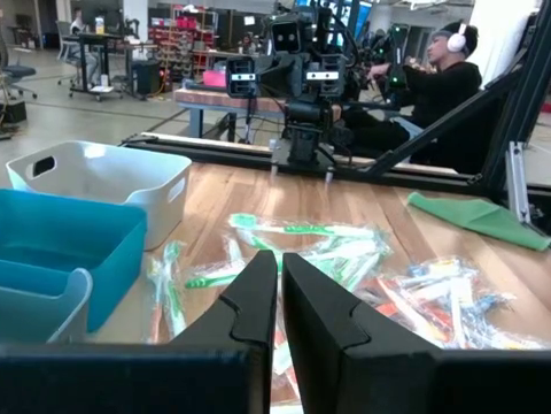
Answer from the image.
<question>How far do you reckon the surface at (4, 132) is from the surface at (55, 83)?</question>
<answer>About 147.9 cm</answer>
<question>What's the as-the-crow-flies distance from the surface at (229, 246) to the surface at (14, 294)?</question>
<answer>About 24.7 cm</answer>
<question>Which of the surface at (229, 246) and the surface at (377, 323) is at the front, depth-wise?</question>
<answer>The surface at (377, 323)</answer>
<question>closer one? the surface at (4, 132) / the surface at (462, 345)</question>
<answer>The surface at (462, 345)</answer>
